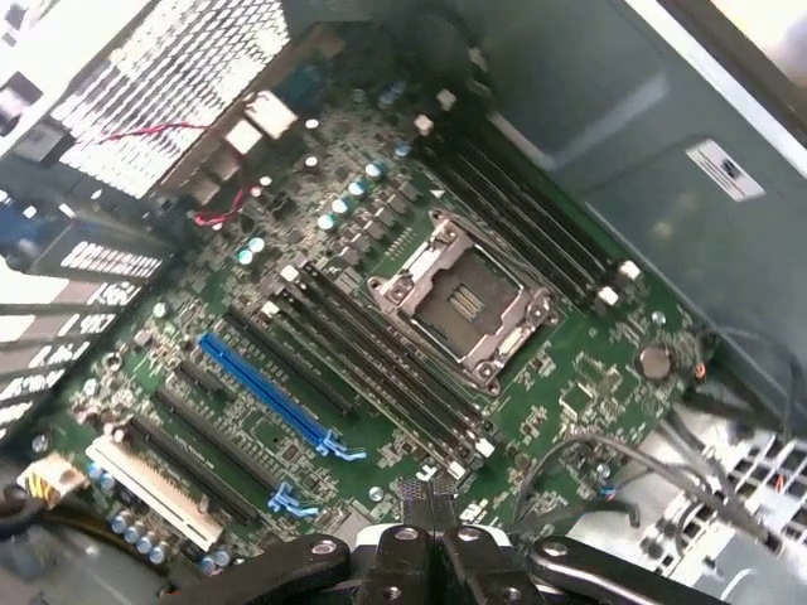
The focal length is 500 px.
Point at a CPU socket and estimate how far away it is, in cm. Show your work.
Position in the image: (455, 296)
Endpoints: (410, 258), (521, 345)
Span in the image = sqrt((521 - 410)^2 + (345 - 258)^2) = 141 px
Physical span: about 8.5 cm
Distance = focal length * physical span / span in the image = 500 * 8.5 / 141 = 30.1 cm
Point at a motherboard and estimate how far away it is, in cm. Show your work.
Position in the image: (407, 309)
Endpoints: (153, 562), (546, 176)
Span in the image = sqrt((546 - 153)^2 + (562 - 176)^2) = 551 px
Physical span: about 32.2 cm
Distance = focal length * physical span / span in the image = 500 * 32.2 / 551 = 29.2 cm
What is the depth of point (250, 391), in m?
0.29
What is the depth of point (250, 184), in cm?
28.9
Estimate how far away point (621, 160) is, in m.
0.24
